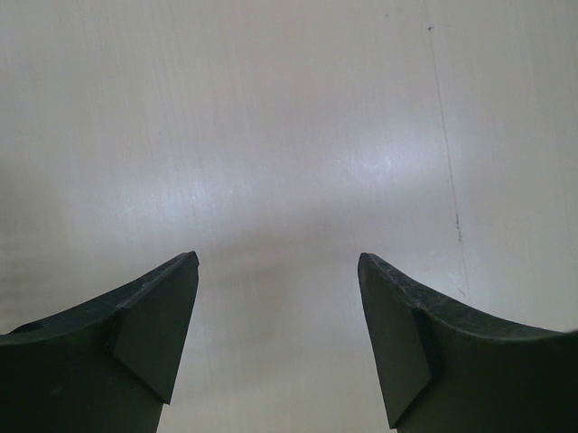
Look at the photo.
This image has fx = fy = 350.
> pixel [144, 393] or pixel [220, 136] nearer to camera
pixel [144, 393]
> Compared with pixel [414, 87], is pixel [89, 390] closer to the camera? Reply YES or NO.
YES
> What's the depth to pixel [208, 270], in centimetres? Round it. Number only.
24
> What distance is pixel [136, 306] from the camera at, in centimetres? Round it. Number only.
9
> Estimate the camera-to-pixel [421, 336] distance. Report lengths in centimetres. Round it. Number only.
8
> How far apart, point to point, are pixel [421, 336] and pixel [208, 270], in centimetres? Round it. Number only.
18
